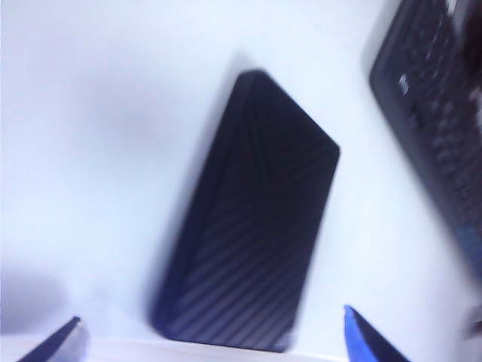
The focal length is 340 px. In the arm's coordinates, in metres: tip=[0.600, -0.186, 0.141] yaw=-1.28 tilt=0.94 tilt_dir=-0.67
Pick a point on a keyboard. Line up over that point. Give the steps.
Keyboard: at (433, 127)
Spot straight below the gripper: (126, 281)
Error right in the picture ≈ 0.250 m
Error up in the picture ≈ 0.083 m
Picture right, in the arm's axes = (cos(yaw), sin(yaw)) = (cos(-1.28), sin(-1.28)) = (0.287, -0.958)
Picture up, in the arm's axes = (-sin(yaw), cos(yaw)) = (0.958, 0.287)
Move = error right * picture right + error up * picture up = 0.250 * (0.287, -0.958) + 0.083 * (0.958, 0.287) = (0.151, -0.216) m
Target = tip + move = (0.600, -0.186) + (0.151, -0.216) = (0.751, -0.402) m
Length of the move = sqrt(0.151^2 + (-0.216)^2) = 0.264 m
Lined up before the move (within 0.02 m)? 0.264 >= 0.02, so no
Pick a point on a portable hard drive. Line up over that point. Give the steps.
Portable hard drive: at (253, 219)
Spot straight below the gripper: (126, 281)
Error right in the picture ≈ 0.052 m
Error up in the picture ≈ 0.020 m
Picture right, in the arm's axes = (cos(yaw), sin(yaw)) = (cos(-1.28), sin(-1.28)) = (0.287, -0.958)
Picture up, in the arm's axes = (-sin(yaw), cos(yaw)) = (0.958, 0.287)
Move = error right * picture right + error up * picture up = 0.052 * (0.287, -0.958) + 0.020 * (0.958, 0.287) = (0.034, -0.044) m
Target = tip + move = (0.600, -0.186) + (0.034, -0.044) = (0.634, -0.230) m
Length of the move = sqrt(0.034^2 + (-0.044)^2) = 0.056 m
Lined up before the move (within 0.02 m)? 0.056 >= 0.02, so no
